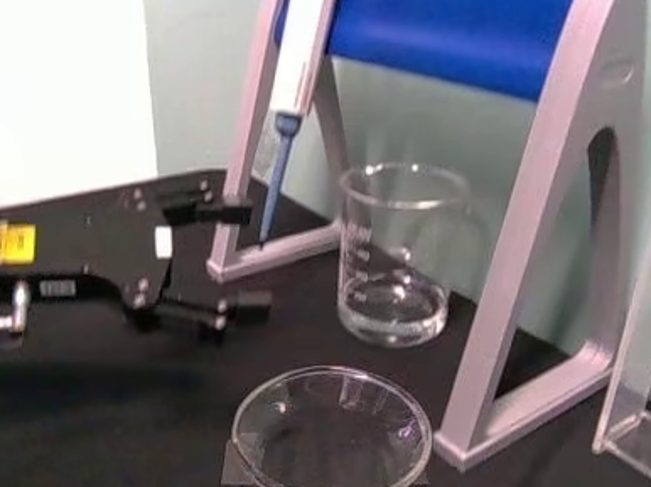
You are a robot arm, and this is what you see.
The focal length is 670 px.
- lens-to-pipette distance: 47 cm
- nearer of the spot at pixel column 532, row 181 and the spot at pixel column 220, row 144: the spot at pixel column 532, row 181
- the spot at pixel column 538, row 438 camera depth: 42 cm
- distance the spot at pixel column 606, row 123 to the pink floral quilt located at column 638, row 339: not in view
